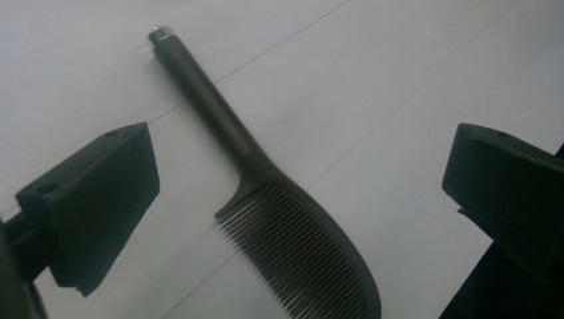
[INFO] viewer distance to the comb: 6.6 inches
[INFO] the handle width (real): 0.7 inches
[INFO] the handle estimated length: 4.2 inches
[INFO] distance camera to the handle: 6.8 inches
